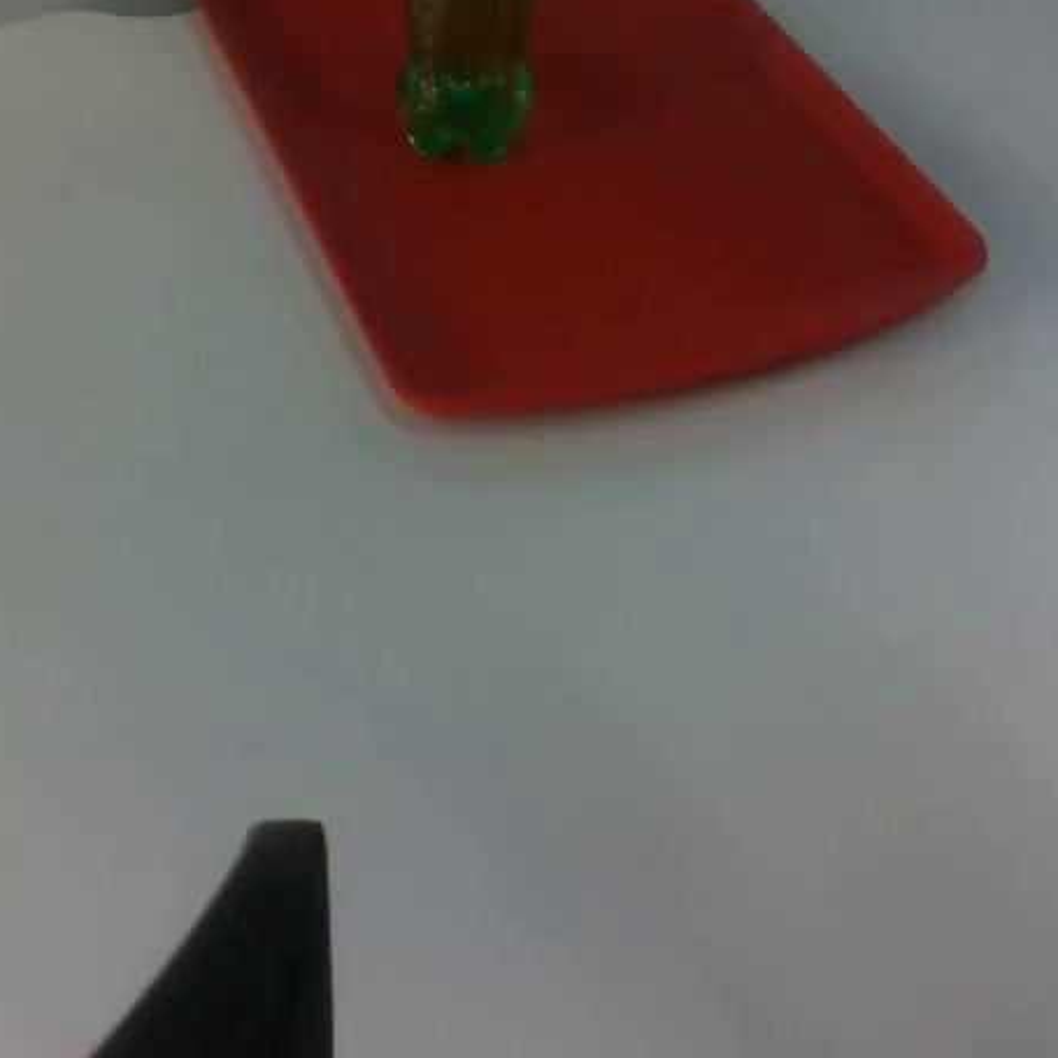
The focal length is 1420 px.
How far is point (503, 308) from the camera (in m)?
0.579
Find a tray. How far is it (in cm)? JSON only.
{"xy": [701, 219], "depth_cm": 61.5}
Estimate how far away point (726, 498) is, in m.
0.519
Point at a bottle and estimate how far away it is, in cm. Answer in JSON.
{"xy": [468, 70], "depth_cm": 60.9}
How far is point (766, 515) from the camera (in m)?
0.514
